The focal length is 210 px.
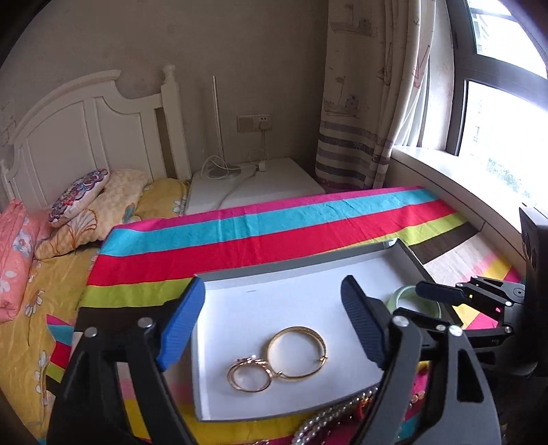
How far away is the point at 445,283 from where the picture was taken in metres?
0.24

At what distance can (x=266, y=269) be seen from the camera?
257 mm

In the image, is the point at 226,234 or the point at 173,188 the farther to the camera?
the point at 173,188

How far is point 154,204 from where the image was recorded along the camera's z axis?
2.459 feet

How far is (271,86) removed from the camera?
0.86m

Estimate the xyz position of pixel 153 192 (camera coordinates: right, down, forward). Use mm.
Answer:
(-523, -145, 815)

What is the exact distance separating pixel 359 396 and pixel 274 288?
0.540 feet

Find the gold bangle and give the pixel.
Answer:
[296,353]

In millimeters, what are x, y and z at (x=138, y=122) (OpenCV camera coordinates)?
(-627, -482, 752)

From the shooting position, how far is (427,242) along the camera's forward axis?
1.030 feet

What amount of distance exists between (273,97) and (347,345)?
1.04 m

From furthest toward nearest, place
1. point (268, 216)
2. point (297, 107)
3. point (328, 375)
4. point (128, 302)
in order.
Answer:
point (297, 107)
point (268, 216)
point (128, 302)
point (328, 375)

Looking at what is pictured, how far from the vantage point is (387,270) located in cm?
26.8

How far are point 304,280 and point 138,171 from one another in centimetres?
97.1

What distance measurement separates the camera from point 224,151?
994 mm

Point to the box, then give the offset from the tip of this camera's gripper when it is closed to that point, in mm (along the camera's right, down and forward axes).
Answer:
[260,270], offset (-15, 21, 125)

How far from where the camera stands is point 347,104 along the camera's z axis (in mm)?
687

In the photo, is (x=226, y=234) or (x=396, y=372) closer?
(x=396, y=372)

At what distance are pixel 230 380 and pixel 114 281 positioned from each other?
0.24 meters
